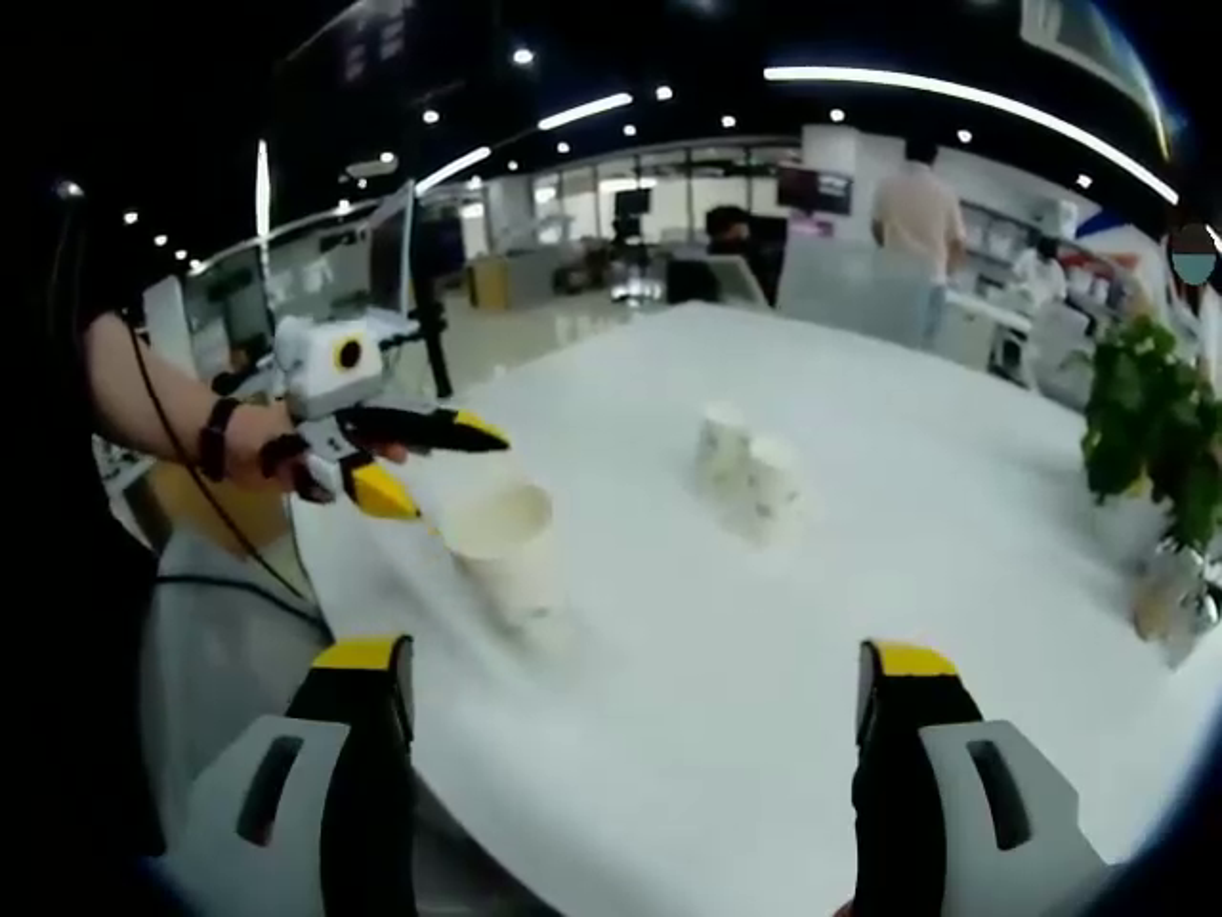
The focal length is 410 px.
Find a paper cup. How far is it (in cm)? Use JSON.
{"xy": [499, 535], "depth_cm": 25.8}
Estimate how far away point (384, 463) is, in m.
0.502
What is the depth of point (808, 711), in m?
0.213
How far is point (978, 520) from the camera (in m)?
0.335
